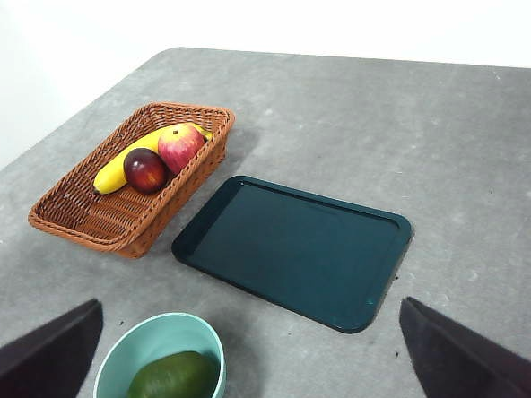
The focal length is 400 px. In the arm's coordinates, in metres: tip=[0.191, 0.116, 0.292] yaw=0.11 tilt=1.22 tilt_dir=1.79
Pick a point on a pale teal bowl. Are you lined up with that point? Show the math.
Pale teal bowl: pixel (127, 359)
Going straight down, the gripper lands: below the picture
Gap right in the picture ~ -0.184 m
Gap up in the picture ~ 0.124 m
Picture right, in the arm's axes = (cos(yaw), sin(yaw)) = (cos(0.11), sin(0.11)) = (0.994, 0.110)
Picture up, in the arm's axes = (-sin(yaw), cos(yaw)) = (-0.110, 0.994)
Move = gap right * picture right + gap up * picture up = -0.184 * (0.994, 0.110) + 0.124 * (-0.110, 0.994) = (-0.197, 0.103) m
New position = tip + move = (0.191, 0.116) + (-0.197, 0.103) = (-0.006, 0.219) m
Distance to move = sqrt((-0.197)**2 + 0.103**2) = 0.222 m
Lined up (within 0.02 m)? 0.222 >= 0.02, so no
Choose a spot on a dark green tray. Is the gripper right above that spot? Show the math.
Dark green tray: pixel (293, 252)
Going straight down, the gripper lands: below the picture
Gap right in the picture ~ -0.019 m
Gap up in the picture ~ 0.259 m
Picture right, in the arm's axes = (cos(yaw), sin(yaw)) = (cos(0.11), sin(0.11)) = (0.994, 0.110)
Picture up, in the arm's axes = (-sin(yaw), cos(yaw)) = (-0.110, 0.994)
Move = gap right * picture right + gap up * picture up = -0.019 * (0.994, 0.110) + 0.259 * (-0.110, 0.994) = (-0.047, 0.255) m
New position = tip + move = (0.191, 0.116) + (-0.047, 0.255) = (0.144, 0.371) m
Distance to move = sqrt((-0.047)**2 + 0.255**2) = 0.259 m
Lined up (within 0.02 m)? 0.259 >= 0.02, so no
